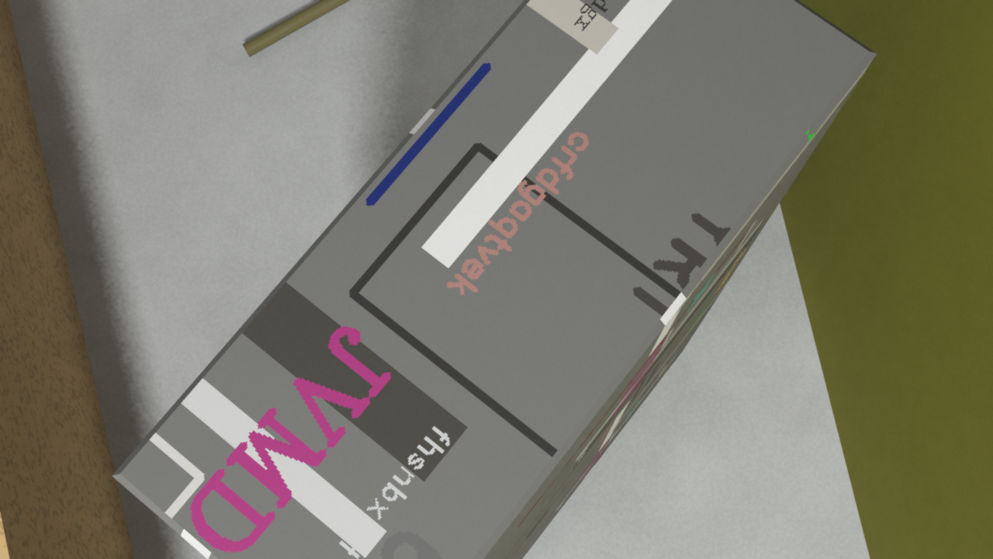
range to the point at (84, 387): 0.293 m
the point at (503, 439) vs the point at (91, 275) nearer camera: the point at (503, 439)
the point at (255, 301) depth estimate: 0.307 m
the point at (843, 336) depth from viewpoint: 0.277 m
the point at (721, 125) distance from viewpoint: 0.134 m
